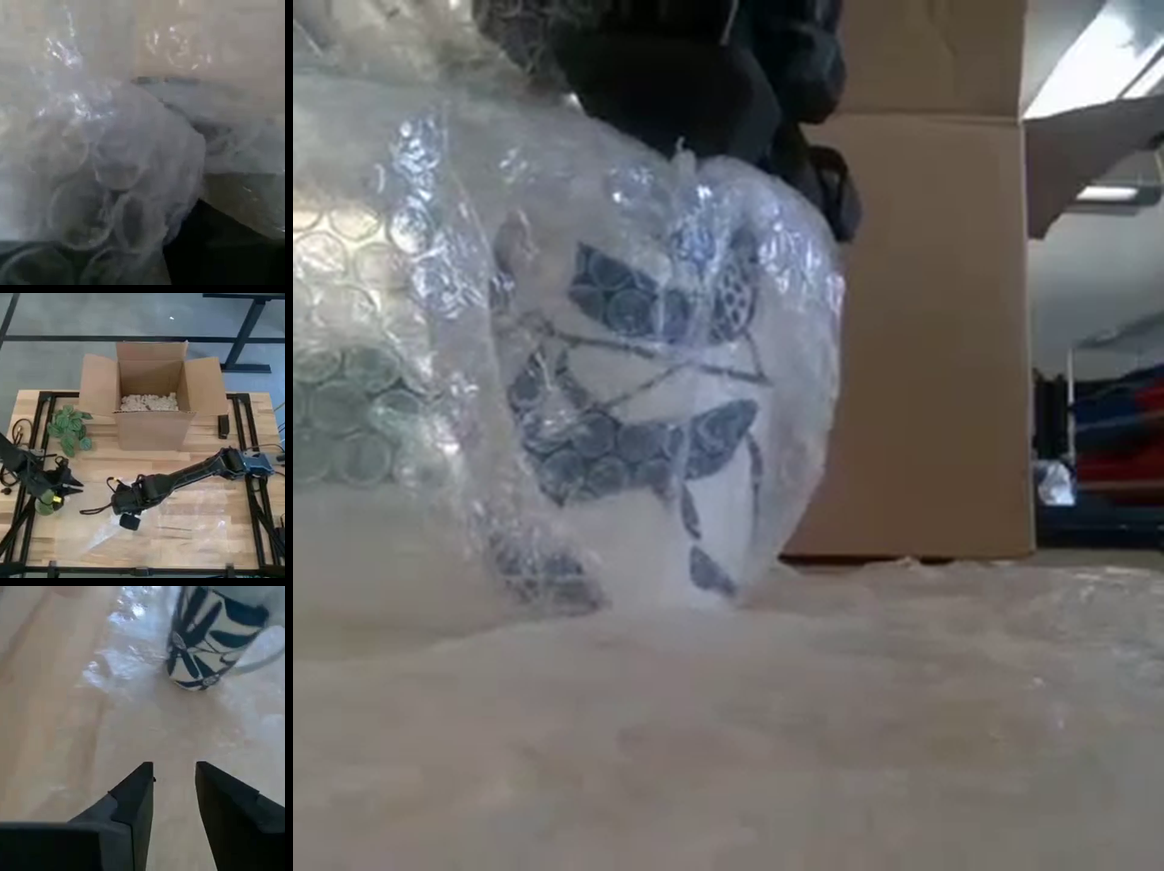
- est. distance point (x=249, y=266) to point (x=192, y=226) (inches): 1.0
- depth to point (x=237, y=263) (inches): 1.8
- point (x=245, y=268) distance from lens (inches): 1.8
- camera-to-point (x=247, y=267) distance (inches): 1.7
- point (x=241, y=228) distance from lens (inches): 2.5
